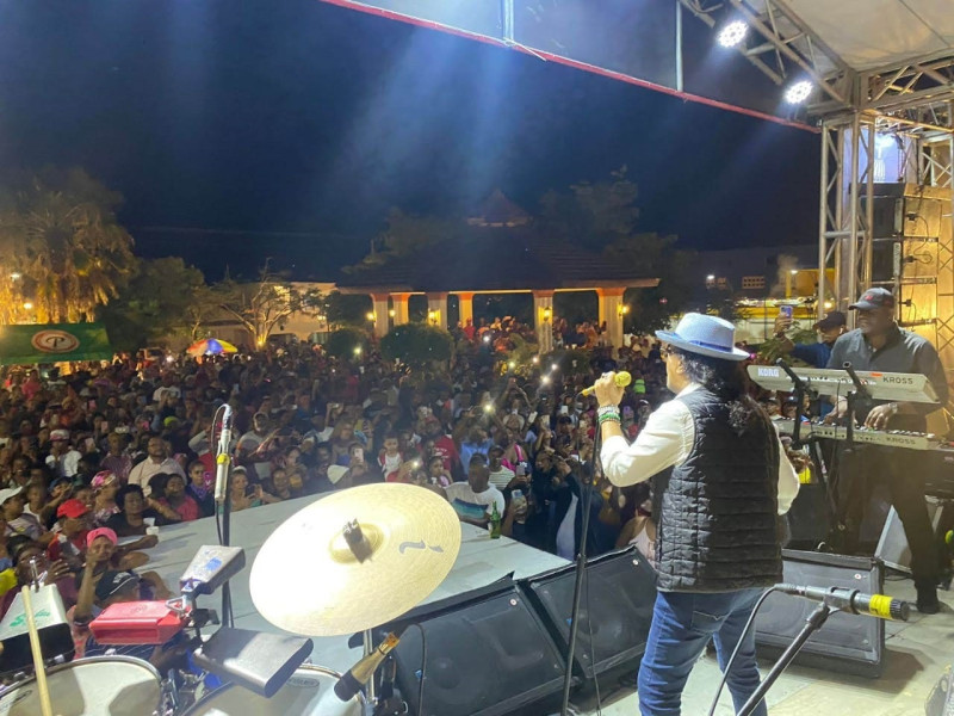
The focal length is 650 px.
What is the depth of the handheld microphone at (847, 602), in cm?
144.5
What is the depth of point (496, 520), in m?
4.918
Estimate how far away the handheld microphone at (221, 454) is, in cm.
239.5
